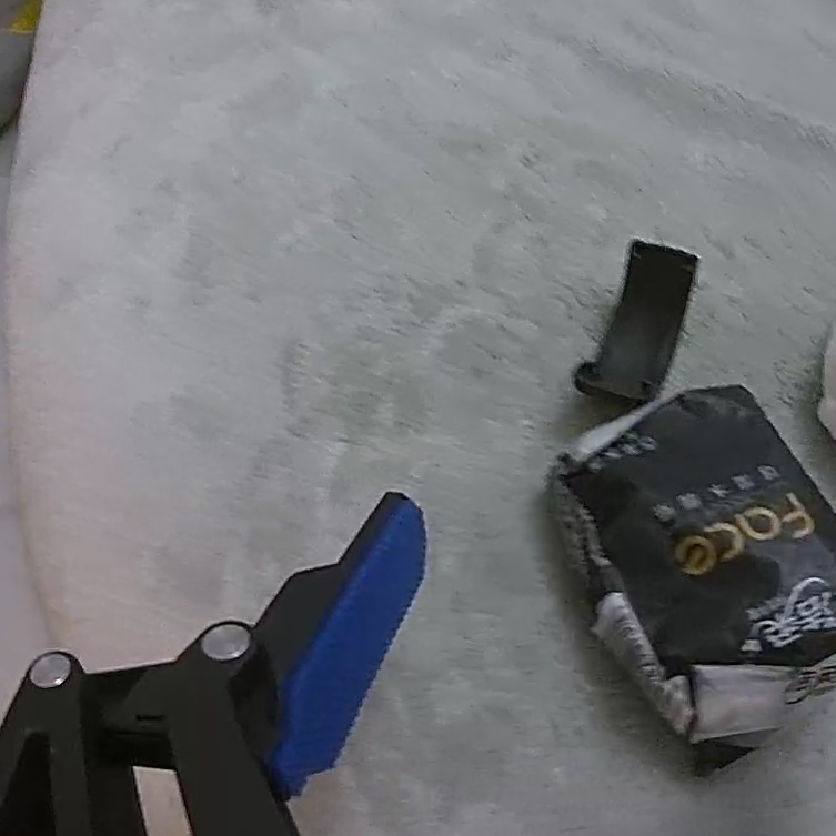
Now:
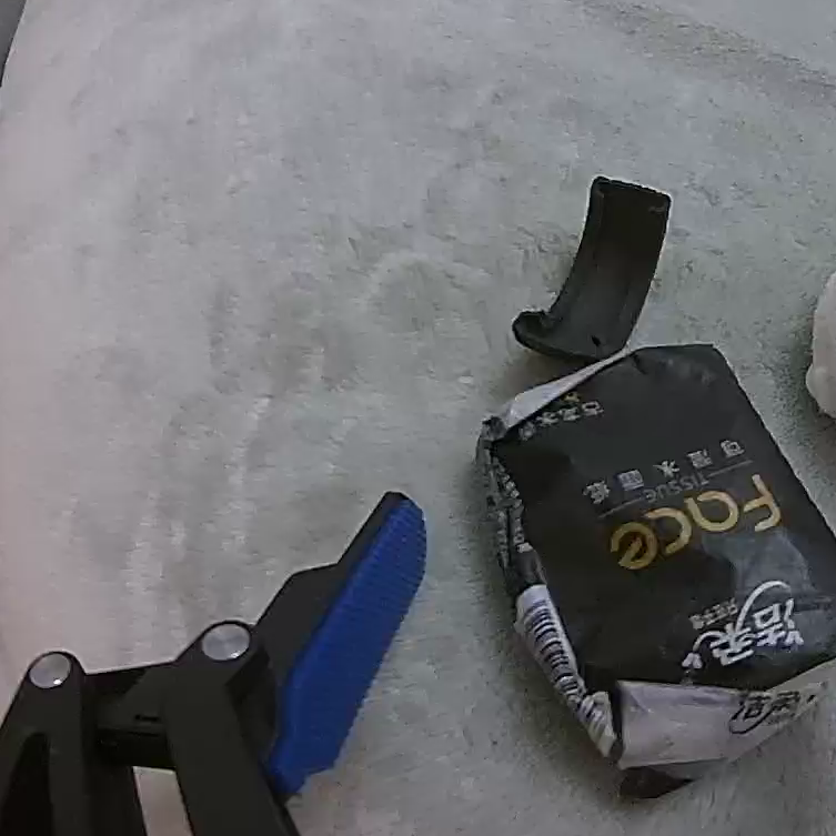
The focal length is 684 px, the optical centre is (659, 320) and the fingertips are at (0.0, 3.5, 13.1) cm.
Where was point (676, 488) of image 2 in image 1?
[727, 507]
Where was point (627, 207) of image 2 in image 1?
[661, 266]
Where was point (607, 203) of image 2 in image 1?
[643, 264]
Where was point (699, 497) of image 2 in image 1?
[746, 513]
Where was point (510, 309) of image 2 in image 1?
[560, 357]
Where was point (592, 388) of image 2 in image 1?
[647, 425]
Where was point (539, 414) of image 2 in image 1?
[605, 450]
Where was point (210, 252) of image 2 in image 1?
[273, 306]
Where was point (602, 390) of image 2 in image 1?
[655, 427]
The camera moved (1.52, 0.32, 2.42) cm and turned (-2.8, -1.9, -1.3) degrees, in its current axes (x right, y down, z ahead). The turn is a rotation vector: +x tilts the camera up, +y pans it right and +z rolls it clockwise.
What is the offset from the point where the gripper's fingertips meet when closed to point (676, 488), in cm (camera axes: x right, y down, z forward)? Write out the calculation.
Same point in image 1: (727, 507)
Lens distortion: small
Corrected for the turn = (727, 507) rotated by (2.8, 1.9, 1.3) degrees = (745, 474)
Shift in x = 745 − 676 = 69 px
Pixels from centre = 745 − 659 = 86 px
Depth = (focal length × move right − pixels from centre × move ahead) / shift = (684 × 1.52 − 86 × 2.42) / 69 = (1039.68 − 208.12) / 69 = 831.56 / 69 = 12.1 cm
Right of the camera = (x − centre x) × depth / focal length = (676 − 659) × 12.1 / 684 = 0.3 cm
Down from the camera = (y − centre y) × depth / focal length = (488 − 320) × 12.1 / 684 = 3.0 cm
From the fingertips = (right, down, depth) − fingertips = (0.3, 3.0, 12.1) − (0.0, 3.5, 13.1) = (0.3, -0.5, -1.0) cm
Would closing now pinch that exact spot? yes
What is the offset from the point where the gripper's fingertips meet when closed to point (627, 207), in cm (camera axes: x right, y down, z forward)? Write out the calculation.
Same point in image 1: (661, 266)
Lens distortion: small
Corrected for the turn = (661, 266) rotated by (2.8, 1.9, 1.3) degrees = (685, 232)
Shift in x = 685 − 627 = 58 px
Pixels from centre = 685 − 659 = 26 px
Depth = (focal length × move right − pixels from centre × move ahead) / shift = (684 × 1.52 − 26 × 2.42) / 58 = (1039.68 − 62.92) / 58 = 976.76 / 58 = 16.8 cm
Right of the camera = (x − centre x) × depth / focal length = (627 − 659) × 16.8 / 684 = -0.8 cm
Down from the camera = (y − centre y) × depth / focal length = (207 − 320) × 16.8 / 684 = -2.8 cm
From the fingertips = (right, down, depth) − fingertips = (-0.8, -2.8, 16.8) − (0.0, 3.5, 13.1) = (-0.8, -6.3, 3.7) cm
Would closing now pinch that exact spot? no
